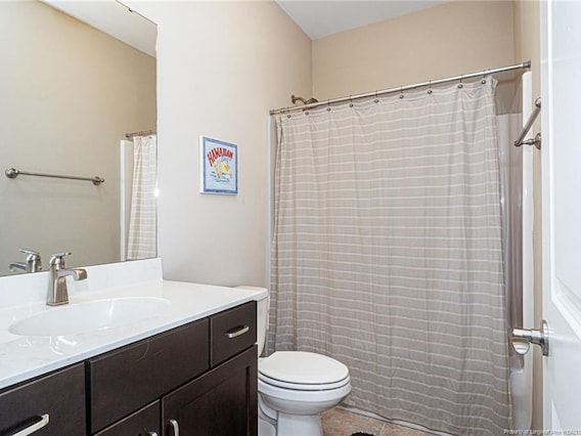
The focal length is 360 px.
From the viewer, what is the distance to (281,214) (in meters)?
2.33

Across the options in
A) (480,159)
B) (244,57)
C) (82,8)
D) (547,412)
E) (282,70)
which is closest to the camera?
(547,412)

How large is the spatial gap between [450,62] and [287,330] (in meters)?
2.14

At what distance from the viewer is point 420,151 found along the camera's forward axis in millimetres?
1930

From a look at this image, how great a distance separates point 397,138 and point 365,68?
109 centimetres

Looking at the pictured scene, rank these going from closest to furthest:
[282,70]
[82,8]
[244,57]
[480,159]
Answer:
1. [82,8]
2. [480,159]
3. [244,57]
4. [282,70]

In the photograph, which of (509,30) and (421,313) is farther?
(509,30)

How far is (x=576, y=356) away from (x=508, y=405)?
1.62 meters

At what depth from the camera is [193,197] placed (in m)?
1.75

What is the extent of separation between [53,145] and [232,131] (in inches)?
37.8

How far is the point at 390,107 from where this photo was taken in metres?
2.01

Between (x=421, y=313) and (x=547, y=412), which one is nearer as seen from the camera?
(x=547, y=412)

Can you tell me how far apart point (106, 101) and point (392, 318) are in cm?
177

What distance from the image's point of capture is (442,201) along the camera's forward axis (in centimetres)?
188

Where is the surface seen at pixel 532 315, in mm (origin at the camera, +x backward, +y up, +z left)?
(-1581, -430, -1064)

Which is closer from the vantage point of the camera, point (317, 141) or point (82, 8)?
point (82, 8)

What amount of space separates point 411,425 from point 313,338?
2.32ft

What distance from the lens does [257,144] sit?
2.25 meters

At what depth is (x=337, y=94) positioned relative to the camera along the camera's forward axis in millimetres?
2923

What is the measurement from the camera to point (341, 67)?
9.48 feet

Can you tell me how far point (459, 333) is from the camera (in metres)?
1.86

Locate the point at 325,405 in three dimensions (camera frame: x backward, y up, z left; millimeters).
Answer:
(-1547, -814, -152)

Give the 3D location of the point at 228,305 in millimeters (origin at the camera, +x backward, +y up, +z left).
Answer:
(-1154, -284, 201)
